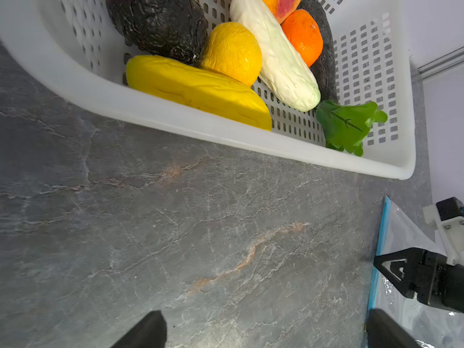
[request] Given a maximum fingertip travel of 50 centimeters, is the pale long vegetable seen at (285, 74) within reach of the gripper? Return a boolean.
[reply] true
[request] To bring the white basket seen at (41, 42) to the pale long vegetable seen at (285, 74), should the robot move it toward the left or the right side of the image?
[reply] right
[request] does moving the pale long vegetable seen at (285, 74) to the white basket seen at (41, 42) mean bringing it closer to the camera or farther from the camera?
[reply] closer
[request] For the gripper to reach the white basket seen at (41, 42), is the correct image-space direction down or up?
[reply] up
